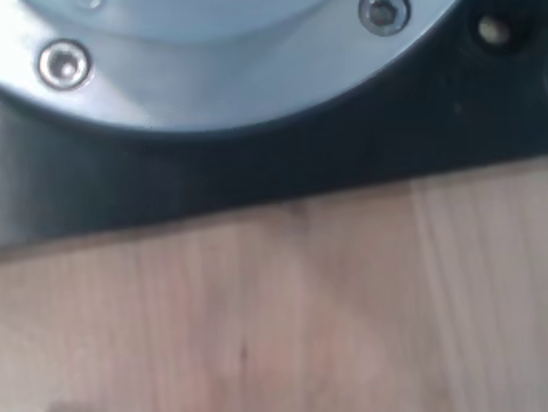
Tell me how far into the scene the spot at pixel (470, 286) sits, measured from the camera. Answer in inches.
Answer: around 6.8 inches
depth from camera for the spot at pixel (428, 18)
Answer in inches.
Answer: around 6.2 inches
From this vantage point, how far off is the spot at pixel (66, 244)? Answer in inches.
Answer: around 6.8 inches
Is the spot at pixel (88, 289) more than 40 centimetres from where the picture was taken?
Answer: no
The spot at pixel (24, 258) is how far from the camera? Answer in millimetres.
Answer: around 173 millimetres
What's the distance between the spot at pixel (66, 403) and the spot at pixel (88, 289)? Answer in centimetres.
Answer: around 2.0 centimetres
